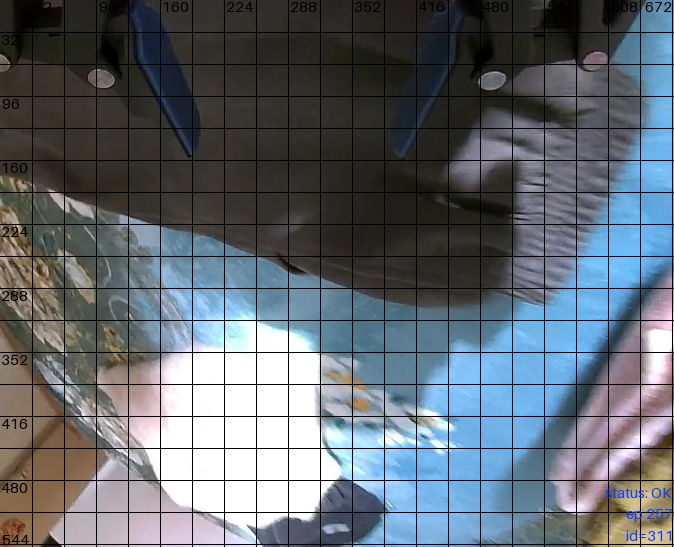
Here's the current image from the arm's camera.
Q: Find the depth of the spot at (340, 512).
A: 454 millimeters.
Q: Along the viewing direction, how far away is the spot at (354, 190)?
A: 173 millimeters.
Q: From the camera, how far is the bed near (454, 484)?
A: 390 millimeters.
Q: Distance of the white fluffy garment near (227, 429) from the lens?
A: 366 millimeters.
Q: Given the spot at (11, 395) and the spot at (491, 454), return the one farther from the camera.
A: The spot at (11, 395).
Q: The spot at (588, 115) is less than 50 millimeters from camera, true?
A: No.
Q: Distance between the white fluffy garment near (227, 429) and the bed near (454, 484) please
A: 276 millimeters.
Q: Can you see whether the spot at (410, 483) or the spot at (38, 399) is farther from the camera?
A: The spot at (38, 399).
